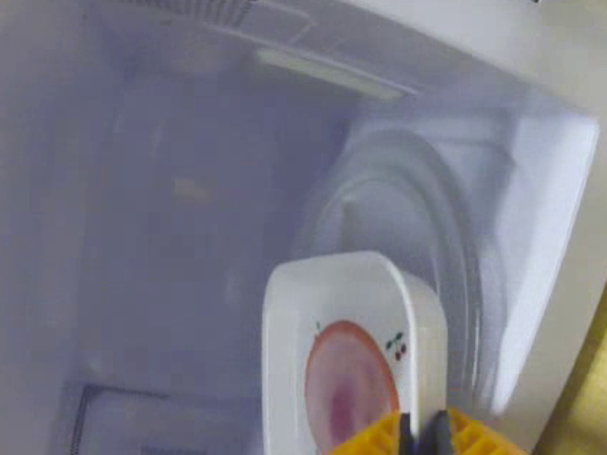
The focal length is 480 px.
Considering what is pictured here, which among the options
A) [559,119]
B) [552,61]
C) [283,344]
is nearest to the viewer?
[552,61]

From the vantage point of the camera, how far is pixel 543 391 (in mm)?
142

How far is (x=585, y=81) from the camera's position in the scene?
0.11 m

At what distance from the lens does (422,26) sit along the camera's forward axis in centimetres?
9.7

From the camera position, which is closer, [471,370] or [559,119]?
[559,119]

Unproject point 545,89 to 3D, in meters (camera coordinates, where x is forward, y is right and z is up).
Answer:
(0.110, 0.065, 0.045)

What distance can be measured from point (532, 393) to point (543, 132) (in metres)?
0.11

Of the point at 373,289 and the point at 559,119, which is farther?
the point at 373,289

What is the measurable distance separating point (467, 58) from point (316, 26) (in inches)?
1.70

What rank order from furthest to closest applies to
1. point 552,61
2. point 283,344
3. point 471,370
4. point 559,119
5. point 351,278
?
point 283,344 > point 351,278 > point 471,370 > point 559,119 > point 552,61

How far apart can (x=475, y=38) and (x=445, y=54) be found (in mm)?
11

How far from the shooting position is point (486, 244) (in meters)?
0.16

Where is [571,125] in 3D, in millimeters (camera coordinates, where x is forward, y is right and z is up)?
(126, 84, 38)

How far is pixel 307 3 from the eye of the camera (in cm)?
10.0

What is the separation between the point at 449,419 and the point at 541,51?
0.409ft

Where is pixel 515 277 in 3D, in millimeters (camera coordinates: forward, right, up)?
(144, 71, -20)

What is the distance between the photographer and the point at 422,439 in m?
0.12

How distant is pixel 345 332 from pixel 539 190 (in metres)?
0.10

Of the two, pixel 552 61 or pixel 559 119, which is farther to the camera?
pixel 559 119

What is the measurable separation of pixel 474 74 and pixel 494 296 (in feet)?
0.29

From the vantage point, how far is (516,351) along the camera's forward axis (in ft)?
0.45

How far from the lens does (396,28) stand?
10.2 cm

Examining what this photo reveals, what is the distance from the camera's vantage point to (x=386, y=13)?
94mm
